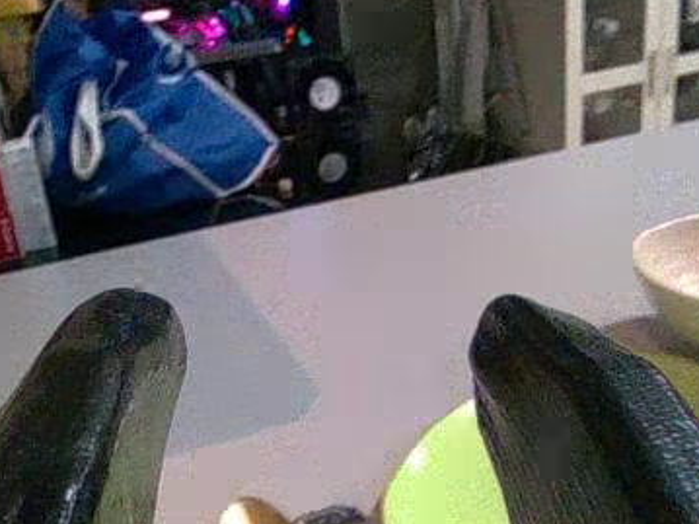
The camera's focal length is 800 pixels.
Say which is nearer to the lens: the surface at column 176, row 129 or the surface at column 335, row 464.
the surface at column 335, row 464
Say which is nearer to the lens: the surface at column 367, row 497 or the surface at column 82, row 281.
the surface at column 367, row 497
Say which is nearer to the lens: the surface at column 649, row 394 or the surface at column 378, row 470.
the surface at column 649, row 394
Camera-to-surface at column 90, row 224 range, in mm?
878 millimeters
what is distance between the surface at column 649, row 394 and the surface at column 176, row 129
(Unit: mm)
861 millimeters
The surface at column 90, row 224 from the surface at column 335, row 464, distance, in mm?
566 millimeters
